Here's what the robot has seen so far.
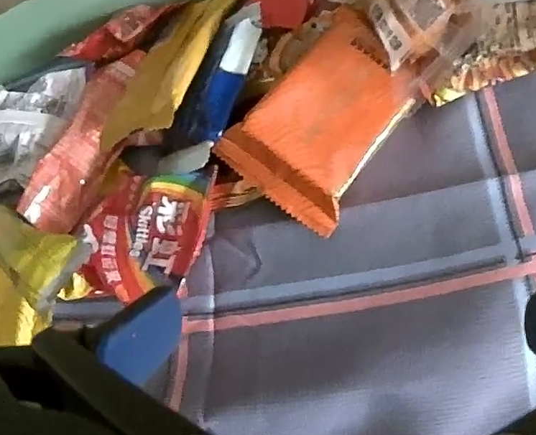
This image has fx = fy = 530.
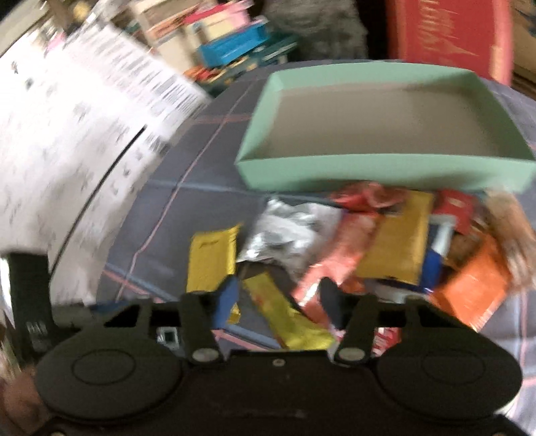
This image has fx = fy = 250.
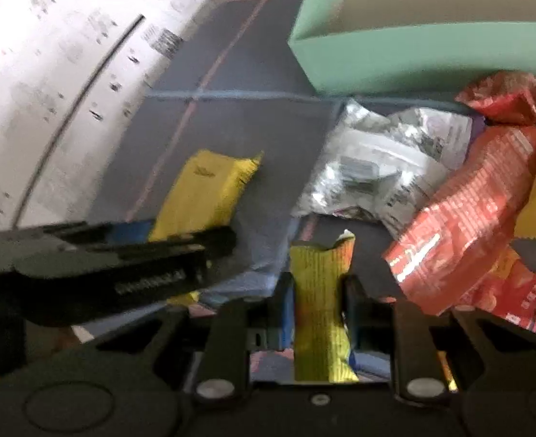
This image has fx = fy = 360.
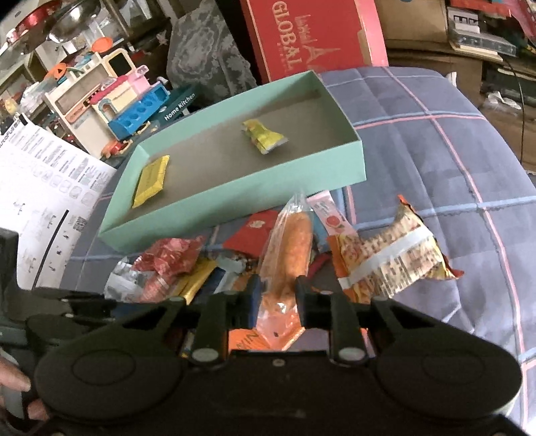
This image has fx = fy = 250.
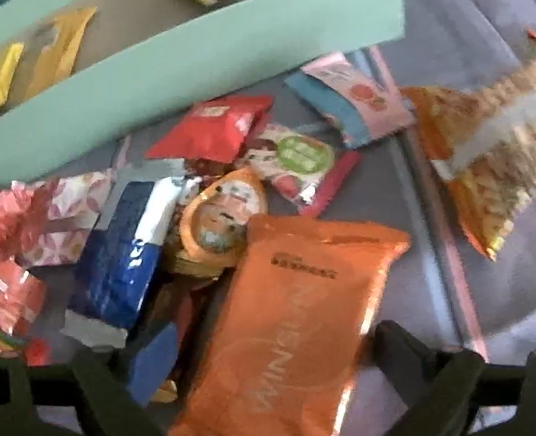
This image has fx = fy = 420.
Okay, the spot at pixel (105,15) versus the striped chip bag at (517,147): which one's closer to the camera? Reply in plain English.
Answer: The nearer to the camera, of the spot at pixel (105,15) and the striped chip bag at (517,147), is the striped chip bag at (517,147).
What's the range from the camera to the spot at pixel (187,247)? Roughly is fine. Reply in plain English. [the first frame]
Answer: The image puts the spot at pixel (187,247) at a depth of 25 cm.
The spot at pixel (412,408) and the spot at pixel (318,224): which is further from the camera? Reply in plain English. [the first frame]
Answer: In terms of distance to the camera, between the spot at pixel (412,408) and the spot at pixel (318,224) the larger belongs to the spot at pixel (318,224).
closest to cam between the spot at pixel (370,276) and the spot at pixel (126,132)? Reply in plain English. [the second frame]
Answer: Of the spot at pixel (370,276) and the spot at pixel (126,132), the camera is closer to the spot at pixel (370,276).
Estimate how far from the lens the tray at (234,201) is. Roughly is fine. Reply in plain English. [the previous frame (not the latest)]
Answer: Seen from the camera, the tray at (234,201) lies at a depth of 28 cm.
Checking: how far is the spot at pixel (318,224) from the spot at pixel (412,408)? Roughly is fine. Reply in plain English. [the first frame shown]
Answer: As the crow flies, the spot at pixel (318,224) to the spot at pixel (412,408) is 9 cm.
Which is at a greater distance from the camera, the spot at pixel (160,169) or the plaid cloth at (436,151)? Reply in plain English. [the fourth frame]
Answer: Of the spot at pixel (160,169) and the plaid cloth at (436,151), the more distant from the viewpoint is the spot at pixel (160,169).
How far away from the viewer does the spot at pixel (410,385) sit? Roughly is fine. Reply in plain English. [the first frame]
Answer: Relative to the camera, the spot at pixel (410,385) sits at a depth of 21 cm.
